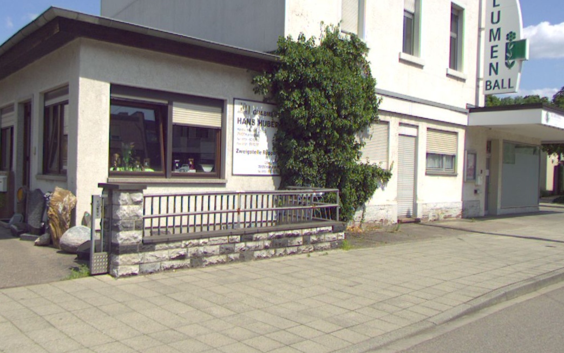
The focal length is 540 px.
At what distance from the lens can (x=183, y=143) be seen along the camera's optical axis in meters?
14.8

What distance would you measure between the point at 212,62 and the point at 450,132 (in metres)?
10.3

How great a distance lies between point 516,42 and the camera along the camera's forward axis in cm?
1904

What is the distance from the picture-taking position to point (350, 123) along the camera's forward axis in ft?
41.5

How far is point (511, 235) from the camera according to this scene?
14180 mm

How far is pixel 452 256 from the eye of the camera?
1002 centimetres

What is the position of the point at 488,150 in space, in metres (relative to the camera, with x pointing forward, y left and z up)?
(20.45, -7.11, 0.88)

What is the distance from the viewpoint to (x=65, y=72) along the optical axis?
8.51 m

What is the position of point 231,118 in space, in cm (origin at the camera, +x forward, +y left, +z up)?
(1066, 101, 111)

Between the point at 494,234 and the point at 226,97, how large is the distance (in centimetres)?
777

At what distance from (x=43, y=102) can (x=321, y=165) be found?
19.9ft

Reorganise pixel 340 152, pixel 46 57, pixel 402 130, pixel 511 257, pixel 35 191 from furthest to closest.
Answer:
pixel 402 130 → pixel 340 152 → pixel 511 257 → pixel 46 57 → pixel 35 191

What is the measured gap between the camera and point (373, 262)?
8776 mm

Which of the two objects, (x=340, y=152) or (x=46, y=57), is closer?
(x=46, y=57)

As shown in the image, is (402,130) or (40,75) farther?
(402,130)

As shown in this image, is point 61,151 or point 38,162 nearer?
point 61,151

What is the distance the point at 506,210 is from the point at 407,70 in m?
8.69

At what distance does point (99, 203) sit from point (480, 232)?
431 inches

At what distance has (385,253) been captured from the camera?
9.84 metres

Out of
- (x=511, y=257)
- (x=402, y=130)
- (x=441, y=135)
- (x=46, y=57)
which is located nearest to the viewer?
(x=46, y=57)

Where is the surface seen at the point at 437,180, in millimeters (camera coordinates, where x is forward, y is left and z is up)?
(17451, -4618, -124)

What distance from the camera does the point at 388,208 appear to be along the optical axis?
15.3 meters

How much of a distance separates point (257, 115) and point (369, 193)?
450 cm
